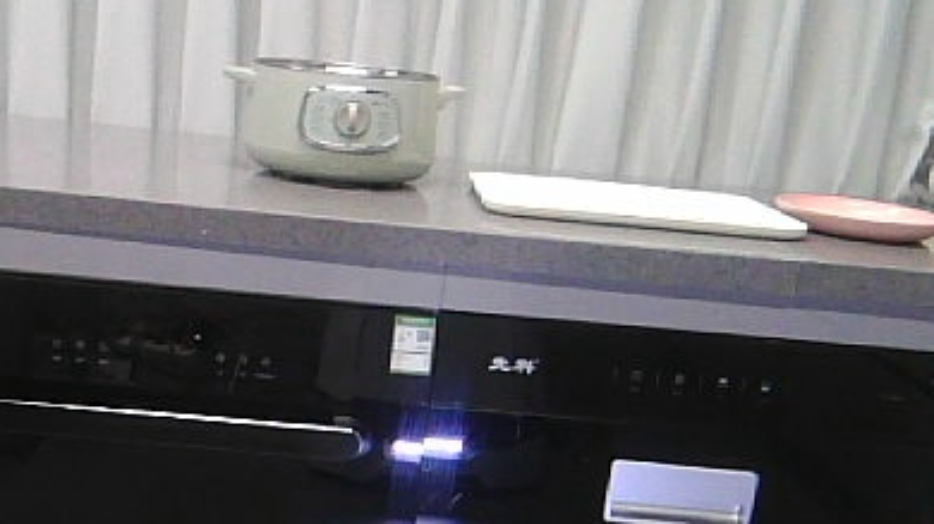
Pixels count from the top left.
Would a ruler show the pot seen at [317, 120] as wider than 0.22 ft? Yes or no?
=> Yes.
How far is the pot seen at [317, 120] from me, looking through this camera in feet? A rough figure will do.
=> 5 ft.
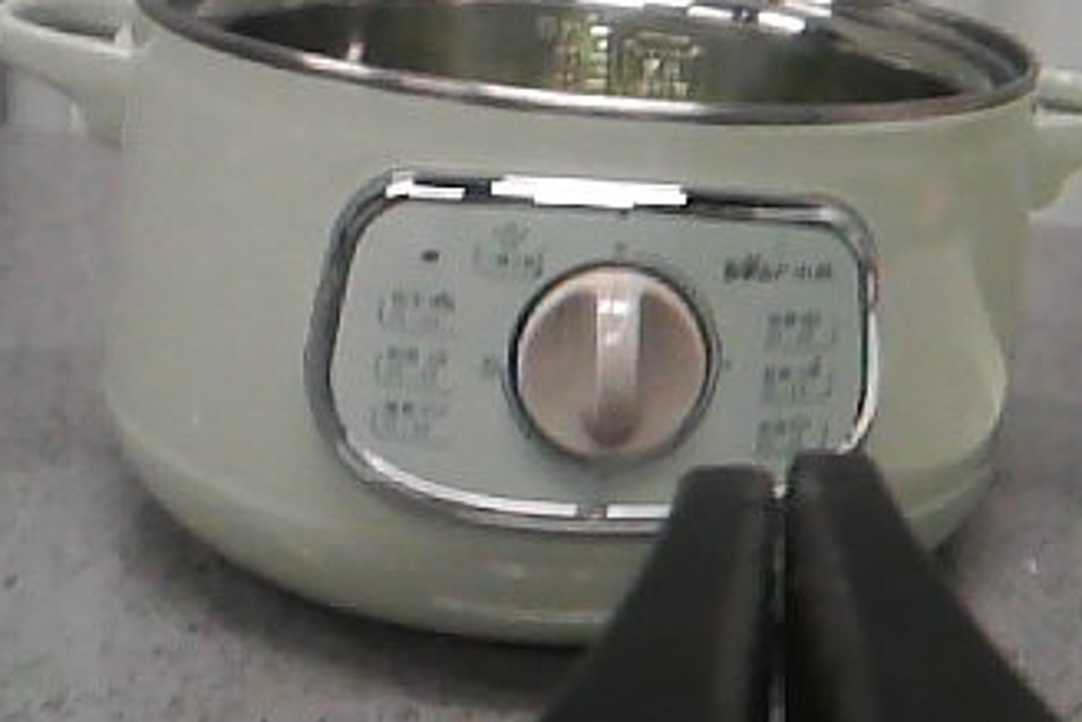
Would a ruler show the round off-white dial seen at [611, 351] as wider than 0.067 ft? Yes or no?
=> Yes.
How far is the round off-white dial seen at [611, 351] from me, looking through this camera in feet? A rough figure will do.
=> 1 ft.
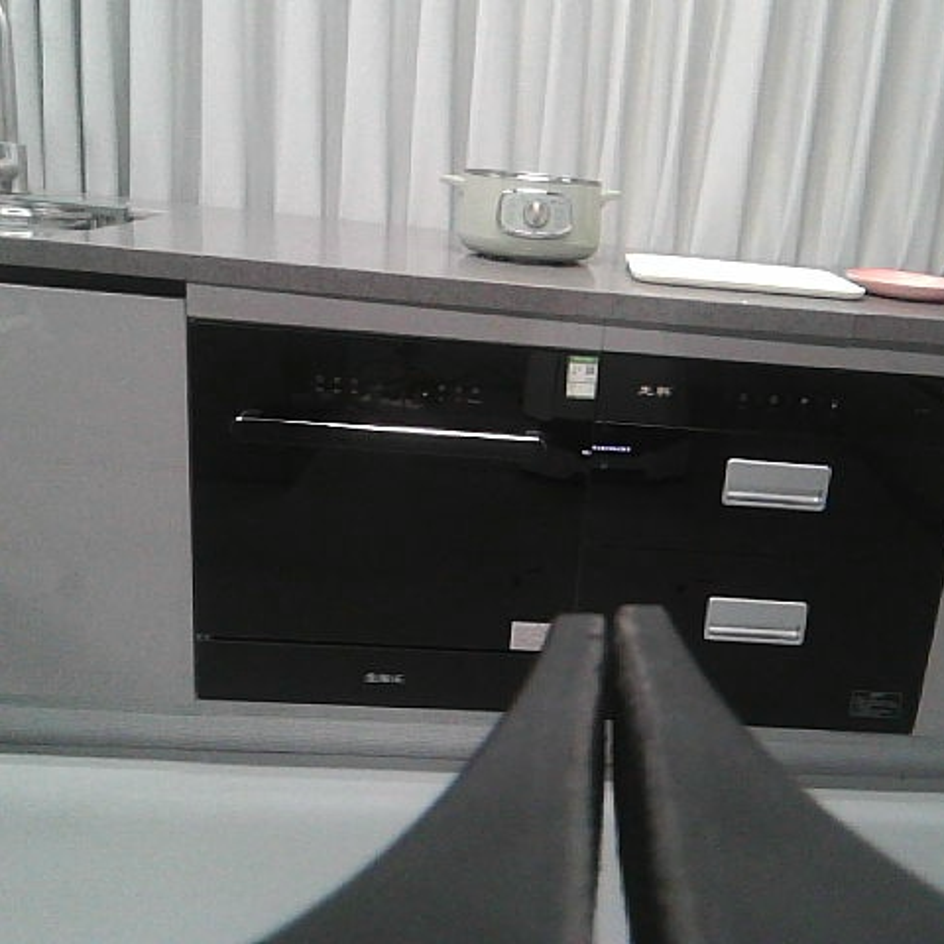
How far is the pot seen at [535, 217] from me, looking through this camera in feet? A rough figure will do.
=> 5 ft.
